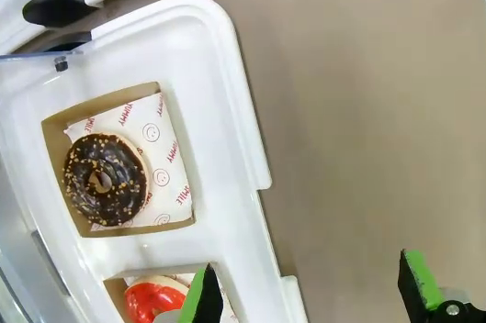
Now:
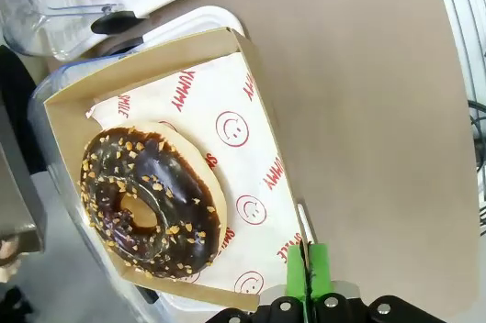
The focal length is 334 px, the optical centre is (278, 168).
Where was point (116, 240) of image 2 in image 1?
moved
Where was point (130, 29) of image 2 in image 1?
[76, 23]
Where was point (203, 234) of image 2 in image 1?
moved
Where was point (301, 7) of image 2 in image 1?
[319, 11]
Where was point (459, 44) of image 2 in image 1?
hidden
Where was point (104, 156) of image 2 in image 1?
moved
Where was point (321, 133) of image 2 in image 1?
[328, 184]
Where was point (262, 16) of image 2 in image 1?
[262, 16]
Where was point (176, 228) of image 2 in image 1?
moved
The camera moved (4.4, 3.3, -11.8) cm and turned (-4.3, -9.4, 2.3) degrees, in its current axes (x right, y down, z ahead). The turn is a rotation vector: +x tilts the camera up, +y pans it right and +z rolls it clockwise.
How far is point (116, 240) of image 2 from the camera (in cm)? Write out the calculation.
Same point in image 1: it moved, so can't triangulate
Depth by eye ≈ 16.1 cm
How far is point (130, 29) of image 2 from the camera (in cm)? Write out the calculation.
Same point in image 1: (76, 23)
Lens distortion: too large to triangulate
Depth by eye ≈ 40.3 cm
